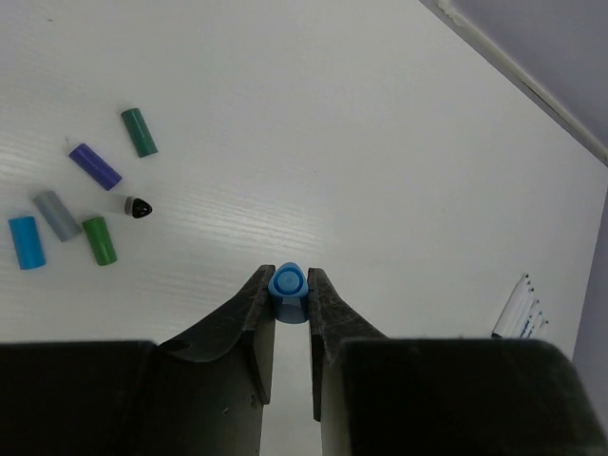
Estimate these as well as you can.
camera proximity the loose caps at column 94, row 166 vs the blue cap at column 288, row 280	the blue cap
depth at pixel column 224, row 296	28.9 cm
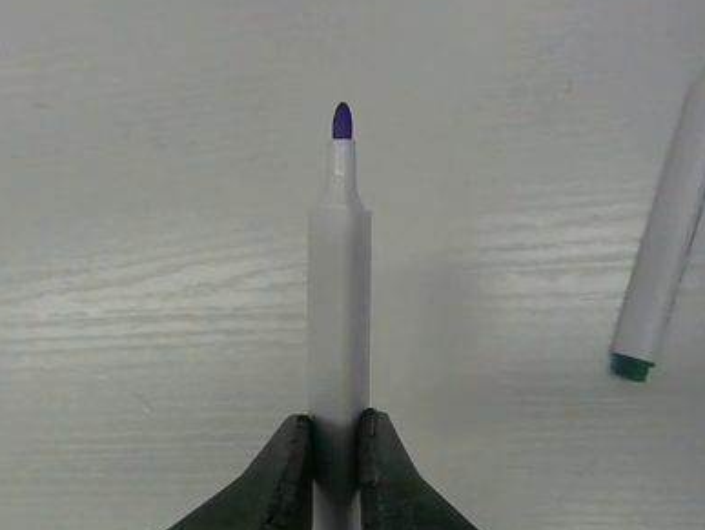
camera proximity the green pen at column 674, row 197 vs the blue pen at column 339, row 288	the blue pen
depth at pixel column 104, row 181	24.1 cm
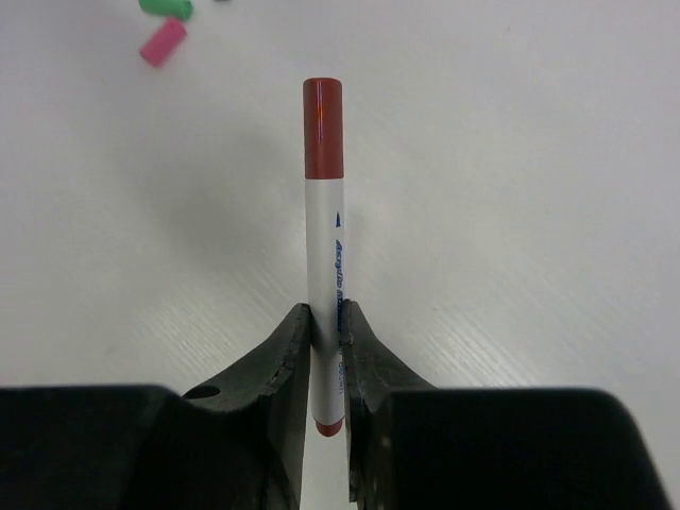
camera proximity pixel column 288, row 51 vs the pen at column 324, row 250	the pen at column 324, row 250
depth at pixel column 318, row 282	13.6 cm
